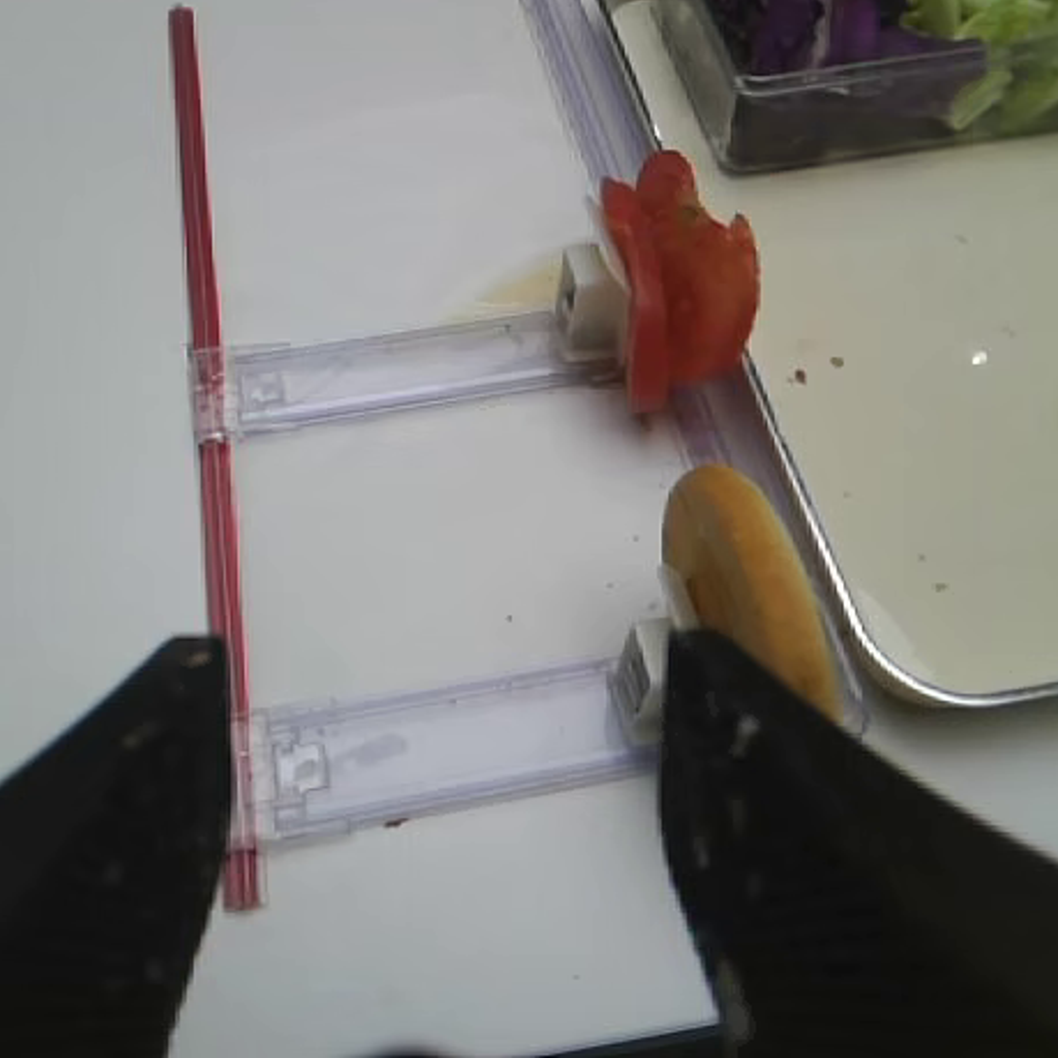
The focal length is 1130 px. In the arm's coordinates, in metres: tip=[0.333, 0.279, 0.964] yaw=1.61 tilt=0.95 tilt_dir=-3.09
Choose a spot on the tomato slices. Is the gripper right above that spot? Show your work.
Tomato slices: pixel (681, 286)
Going straight down, the gripper lands at: (456, 999)
Error right in the image ≈ 0.077 m
Error up in the image ≈ 0.201 m
Image right, in the arm's axes = (cos(yaw), sin(yaw)) = (cos(1.61), sin(1.61)) = (-0.039, 0.999)
Image up, in the arm's axes = (-sin(yaw), cos(yaw)) = (-0.999, -0.039)
Move = error right * image right + error up * image up = 0.077 * (-0.039, 0.999) + 0.201 * (-0.999, -0.039) = (-0.204, 0.069) m
Target = tip + move = (0.333, 0.279) + (-0.204, 0.069) = (0.129, 0.348) m
Distance to move = sqrt((-0.204)^2 + 0.069^2) = 0.215 m
Lined up (within 0.02 m)? 0.215 >= 0.02, so no
